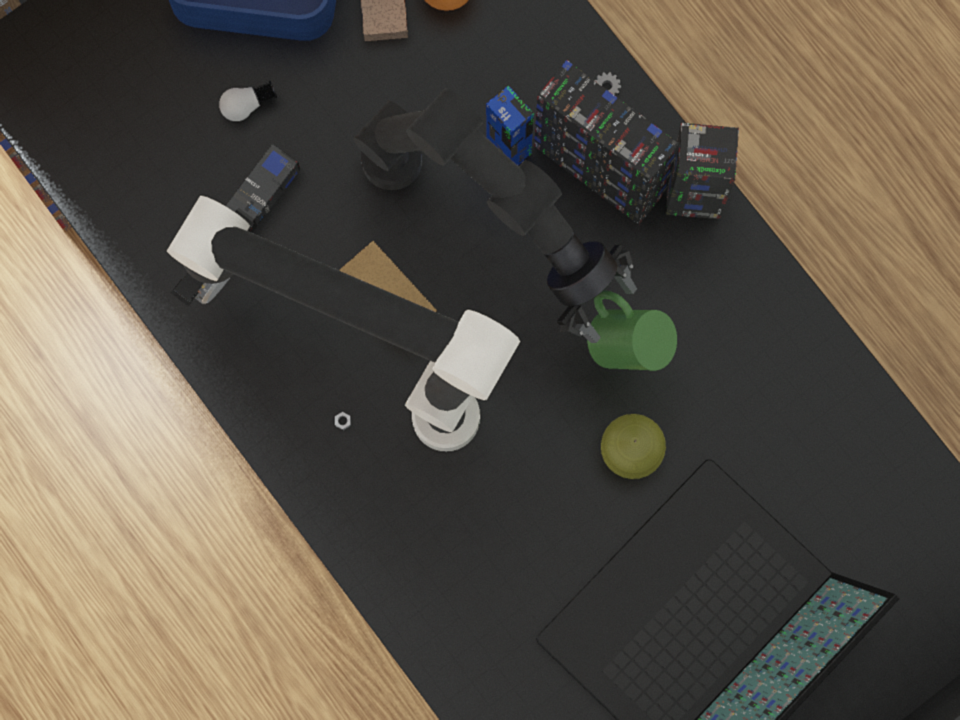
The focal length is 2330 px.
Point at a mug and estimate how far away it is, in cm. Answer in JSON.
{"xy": [631, 336], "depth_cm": 280.2}
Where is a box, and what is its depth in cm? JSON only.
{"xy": [510, 125], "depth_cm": 289.0}
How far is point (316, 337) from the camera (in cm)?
302.8
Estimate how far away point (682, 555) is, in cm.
296.0
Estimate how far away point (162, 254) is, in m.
3.050
